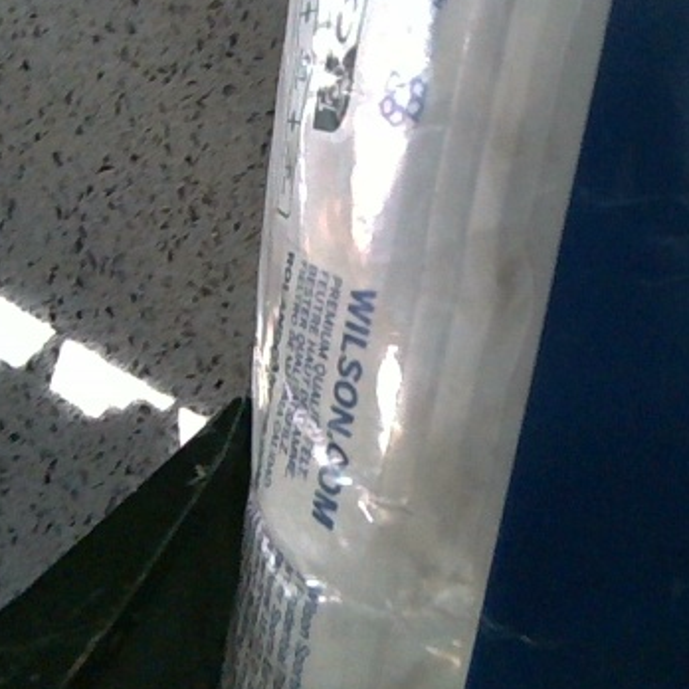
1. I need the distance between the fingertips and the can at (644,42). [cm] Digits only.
5.6
